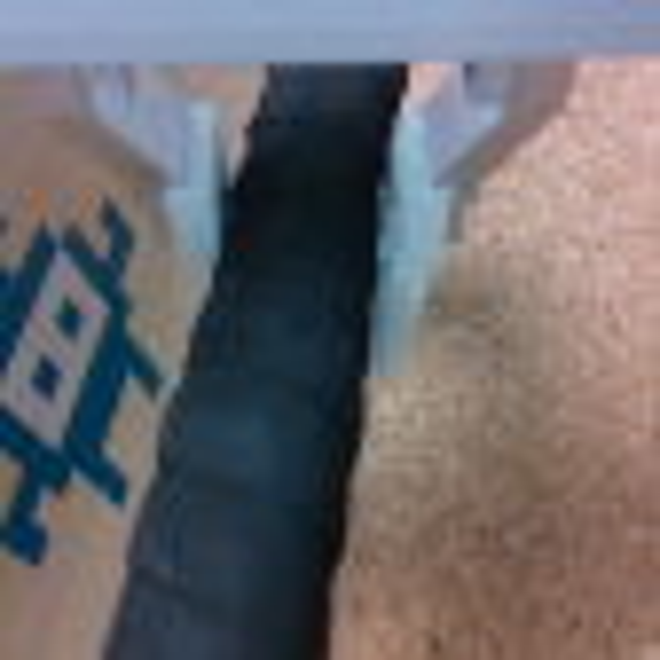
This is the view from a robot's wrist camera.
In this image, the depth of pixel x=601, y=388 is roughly 10.8 in.
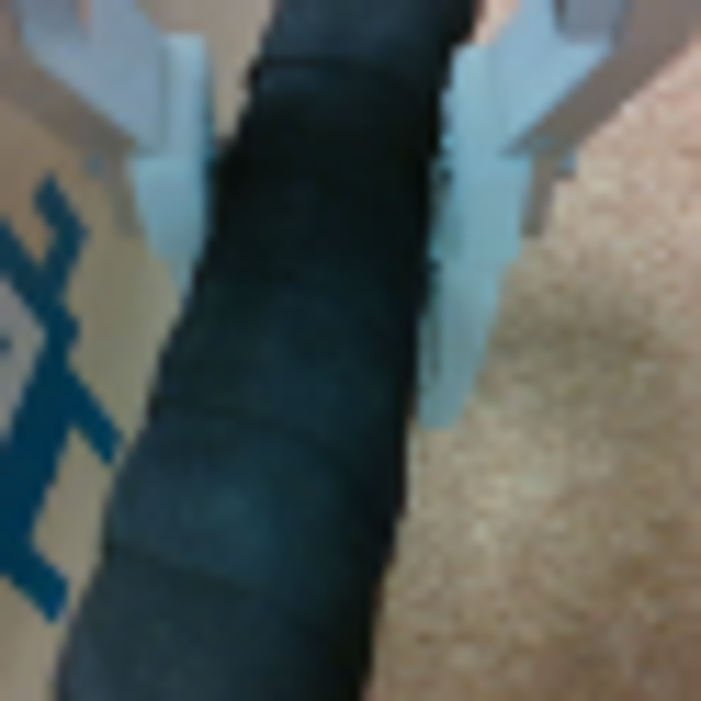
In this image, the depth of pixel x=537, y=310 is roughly 12.6 in.
